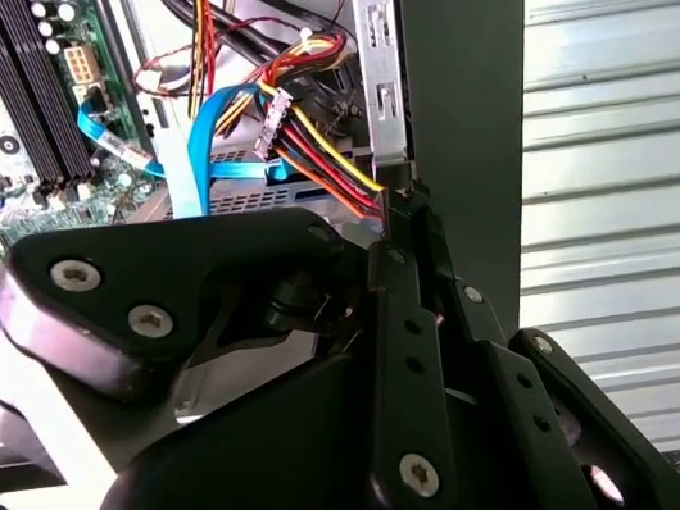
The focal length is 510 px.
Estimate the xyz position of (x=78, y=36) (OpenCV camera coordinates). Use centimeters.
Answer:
(-14.7, -12.4, 29.3)

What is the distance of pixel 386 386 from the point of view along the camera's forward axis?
2.99 inches

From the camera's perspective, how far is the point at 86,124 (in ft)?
0.886

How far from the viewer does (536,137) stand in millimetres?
342

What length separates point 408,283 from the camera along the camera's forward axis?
0.370 feet

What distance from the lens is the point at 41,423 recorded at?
0.072 m

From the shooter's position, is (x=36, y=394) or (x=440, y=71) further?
(x=440, y=71)

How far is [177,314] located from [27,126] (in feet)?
0.986

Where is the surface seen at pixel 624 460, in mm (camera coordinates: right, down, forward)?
(54, 39, 92)

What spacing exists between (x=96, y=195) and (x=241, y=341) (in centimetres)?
27.8

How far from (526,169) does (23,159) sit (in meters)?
0.333

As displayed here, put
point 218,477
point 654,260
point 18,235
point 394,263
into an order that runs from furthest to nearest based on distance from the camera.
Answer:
point 654,260 → point 18,235 → point 394,263 → point 218,477

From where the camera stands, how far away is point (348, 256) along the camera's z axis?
0.122 metres

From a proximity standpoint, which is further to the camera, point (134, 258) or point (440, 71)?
point (440, 71)

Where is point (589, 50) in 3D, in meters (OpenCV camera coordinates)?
(0.158, -0.129, 0.313)

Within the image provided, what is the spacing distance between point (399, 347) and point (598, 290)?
0.374m

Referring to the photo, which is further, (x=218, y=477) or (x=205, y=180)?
(x=205, y=180)

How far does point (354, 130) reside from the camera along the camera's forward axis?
27.1 cm

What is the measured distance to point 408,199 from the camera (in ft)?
0.512

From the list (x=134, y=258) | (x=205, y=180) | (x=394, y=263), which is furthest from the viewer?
(x=205, y=180)

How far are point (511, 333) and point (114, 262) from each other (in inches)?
6.42

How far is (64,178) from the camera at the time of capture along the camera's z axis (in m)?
0.328

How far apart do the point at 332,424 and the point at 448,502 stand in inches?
0.81
